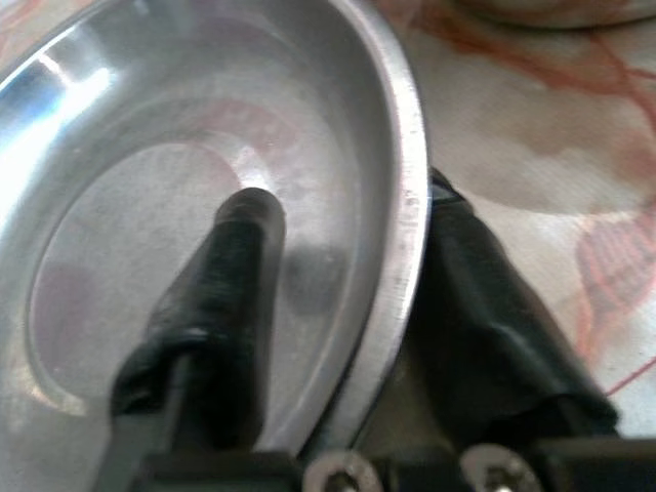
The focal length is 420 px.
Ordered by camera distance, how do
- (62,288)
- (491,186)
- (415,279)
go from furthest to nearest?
(62,288) → (491,186) → (415,279)

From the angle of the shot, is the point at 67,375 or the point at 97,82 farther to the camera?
the point at 97,82

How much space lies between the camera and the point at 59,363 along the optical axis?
5.01 inches

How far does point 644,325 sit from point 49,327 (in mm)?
162

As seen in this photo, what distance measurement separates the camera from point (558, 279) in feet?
0.283

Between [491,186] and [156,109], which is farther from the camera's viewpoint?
[156,109]

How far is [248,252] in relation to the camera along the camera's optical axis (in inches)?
2.70

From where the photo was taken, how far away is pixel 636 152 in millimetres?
92

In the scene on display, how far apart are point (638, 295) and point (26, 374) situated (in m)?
0.165

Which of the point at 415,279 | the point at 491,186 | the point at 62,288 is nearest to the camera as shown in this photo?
the point at 415,279

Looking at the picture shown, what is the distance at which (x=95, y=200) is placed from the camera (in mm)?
151

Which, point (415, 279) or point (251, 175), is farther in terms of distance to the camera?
point (251, 175)

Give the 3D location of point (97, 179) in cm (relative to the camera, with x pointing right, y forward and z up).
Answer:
(-8.7, 15.5, 2.3)

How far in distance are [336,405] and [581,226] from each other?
0.067m

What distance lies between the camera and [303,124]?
0.122 m

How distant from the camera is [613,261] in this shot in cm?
8.4

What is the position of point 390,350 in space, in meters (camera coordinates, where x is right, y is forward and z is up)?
(0.009, 0.060, -0.016)

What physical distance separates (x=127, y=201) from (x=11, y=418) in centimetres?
7.3

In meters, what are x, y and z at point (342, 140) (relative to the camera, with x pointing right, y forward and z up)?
(0.004, 0.108, 0.026)

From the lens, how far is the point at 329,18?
4.06 inches

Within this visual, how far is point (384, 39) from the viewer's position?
0.279 feet

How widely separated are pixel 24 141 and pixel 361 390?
17.9 centimetres

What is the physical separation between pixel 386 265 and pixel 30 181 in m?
0.167
